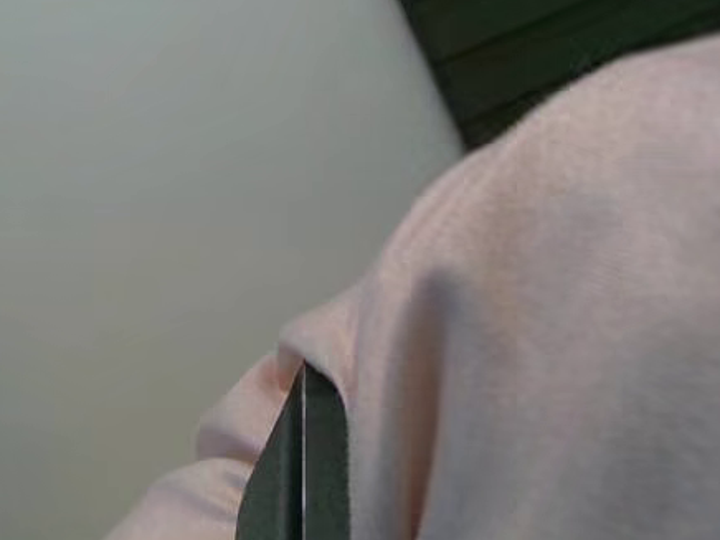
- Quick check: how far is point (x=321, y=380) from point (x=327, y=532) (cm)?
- 2.0 cm
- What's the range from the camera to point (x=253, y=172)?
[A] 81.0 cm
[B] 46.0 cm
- A
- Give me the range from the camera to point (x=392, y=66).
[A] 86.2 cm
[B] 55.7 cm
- A
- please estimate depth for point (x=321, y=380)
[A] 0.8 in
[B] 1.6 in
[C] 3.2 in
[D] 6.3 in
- C
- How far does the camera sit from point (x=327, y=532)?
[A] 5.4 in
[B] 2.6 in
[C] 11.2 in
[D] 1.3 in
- B
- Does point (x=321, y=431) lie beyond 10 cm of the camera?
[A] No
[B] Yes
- A
